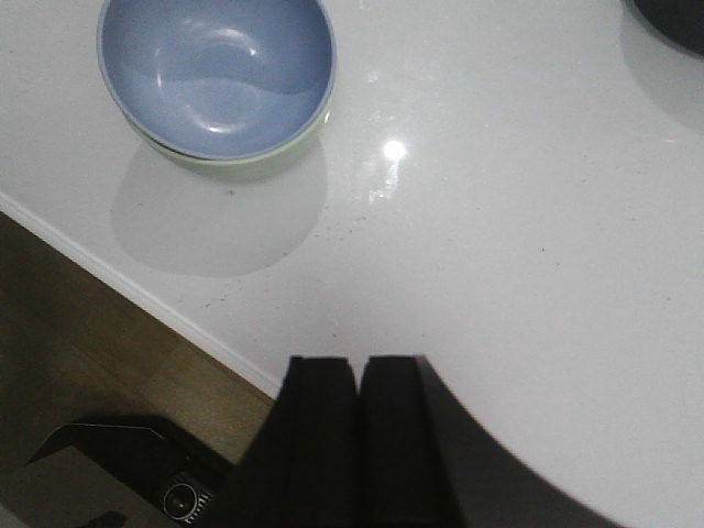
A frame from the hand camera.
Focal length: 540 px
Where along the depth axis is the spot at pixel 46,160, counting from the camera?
about 36.9cm
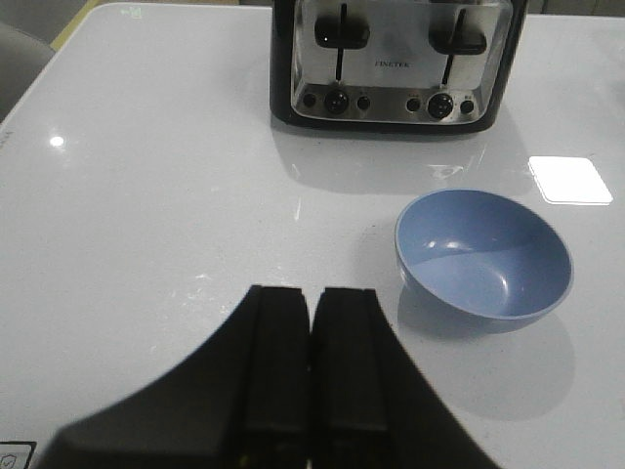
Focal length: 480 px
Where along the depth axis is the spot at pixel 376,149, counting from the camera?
about 55.3cm
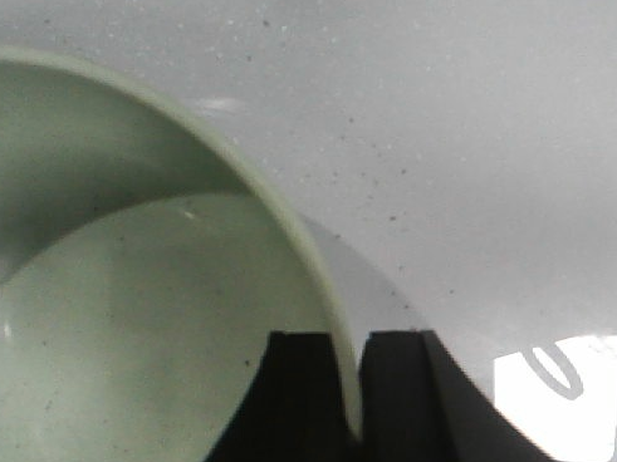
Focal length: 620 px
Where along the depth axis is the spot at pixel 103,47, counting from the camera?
about 16.8cm
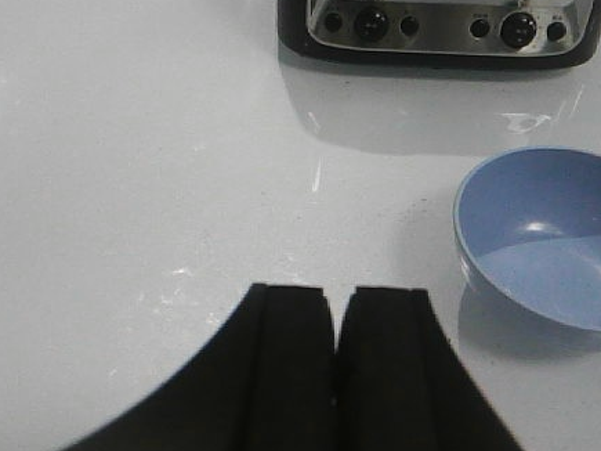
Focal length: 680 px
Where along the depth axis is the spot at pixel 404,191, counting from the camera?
about 46.6cm
